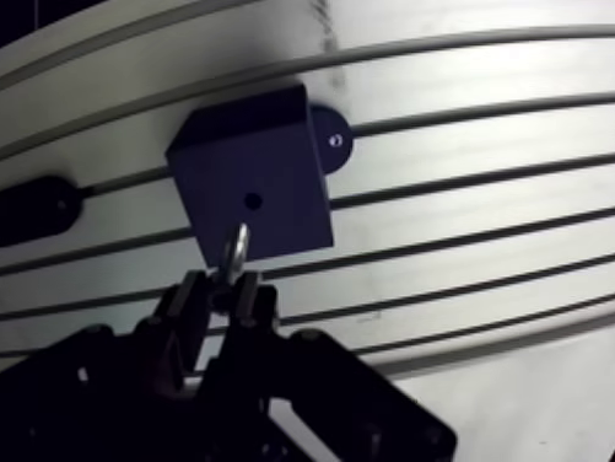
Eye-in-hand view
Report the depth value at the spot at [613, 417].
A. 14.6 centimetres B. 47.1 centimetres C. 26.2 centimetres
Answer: B
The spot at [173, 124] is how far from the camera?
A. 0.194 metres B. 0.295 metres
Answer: B
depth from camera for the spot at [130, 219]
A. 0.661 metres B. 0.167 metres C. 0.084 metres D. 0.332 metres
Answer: D
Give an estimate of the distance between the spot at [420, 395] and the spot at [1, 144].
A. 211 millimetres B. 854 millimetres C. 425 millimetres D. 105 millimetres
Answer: C
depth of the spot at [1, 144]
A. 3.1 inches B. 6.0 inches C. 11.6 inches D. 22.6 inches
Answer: C
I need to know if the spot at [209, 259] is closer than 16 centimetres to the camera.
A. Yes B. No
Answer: B
